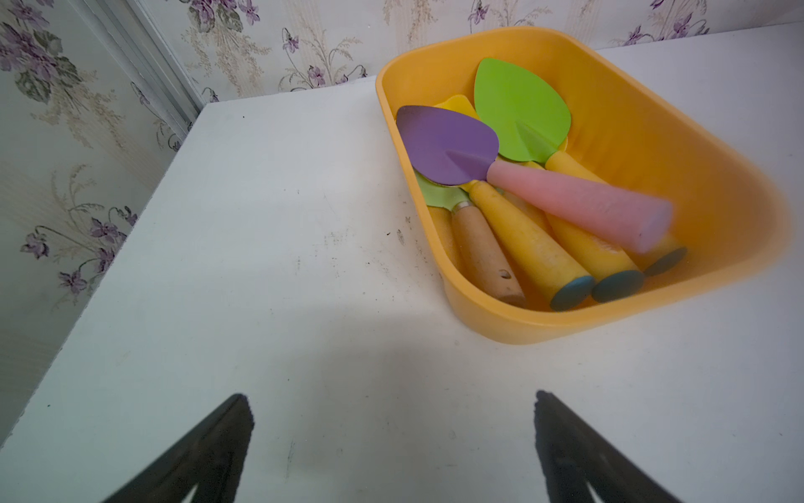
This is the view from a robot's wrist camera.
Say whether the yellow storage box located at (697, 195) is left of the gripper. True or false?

False

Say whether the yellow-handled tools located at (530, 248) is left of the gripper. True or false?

False

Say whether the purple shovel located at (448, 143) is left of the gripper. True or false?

False

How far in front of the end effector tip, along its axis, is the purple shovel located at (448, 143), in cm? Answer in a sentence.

The approach depth from the fingertips to the purple shovel located at (448, 143) is about 18.7 cm.

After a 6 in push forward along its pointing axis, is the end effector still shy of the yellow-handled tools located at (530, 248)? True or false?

False

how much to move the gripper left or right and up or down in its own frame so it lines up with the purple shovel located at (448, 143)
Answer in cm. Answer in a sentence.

The alignment correction needed for the purple shovel located at (448, 143) in gripper coordinates is 4.3 cm to the right and 5.4 cm up.

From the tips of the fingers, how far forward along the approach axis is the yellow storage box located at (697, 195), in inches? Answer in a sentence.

Only counting the approach direction, the yellow storage box located at (697, 195) is forward of the fingertip plane by 3.6 in.

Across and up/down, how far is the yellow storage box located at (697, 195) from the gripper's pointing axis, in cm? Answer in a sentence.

The alignment correction needed for the yellow storage box located at (697, 195) in the gripper's own frame is 16.9 cm to the right and 4.1 cm up.

